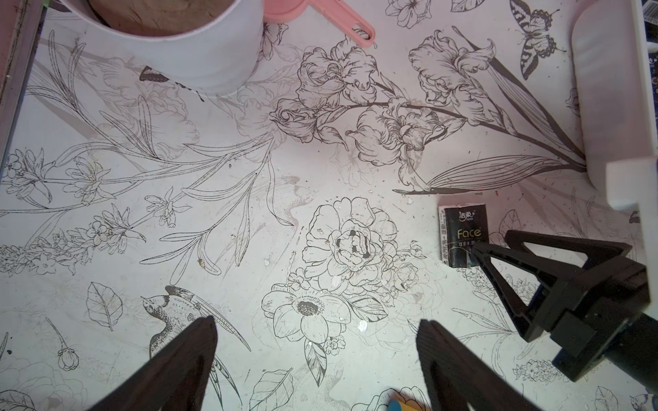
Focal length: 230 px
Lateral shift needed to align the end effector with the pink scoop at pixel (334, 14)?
Right by 0.6 inches.
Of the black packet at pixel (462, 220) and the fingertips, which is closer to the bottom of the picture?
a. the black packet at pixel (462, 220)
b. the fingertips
b. the fingertips
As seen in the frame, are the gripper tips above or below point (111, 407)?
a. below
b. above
b. above
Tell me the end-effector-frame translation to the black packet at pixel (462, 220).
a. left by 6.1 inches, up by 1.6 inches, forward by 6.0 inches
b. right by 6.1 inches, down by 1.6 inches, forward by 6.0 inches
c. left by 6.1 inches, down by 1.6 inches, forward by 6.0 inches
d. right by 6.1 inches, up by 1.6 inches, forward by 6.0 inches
b. right by 6.1 inches, down by 1.6 inches, forward by 6.0 inches
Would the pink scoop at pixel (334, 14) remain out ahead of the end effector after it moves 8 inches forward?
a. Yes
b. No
a. Yes
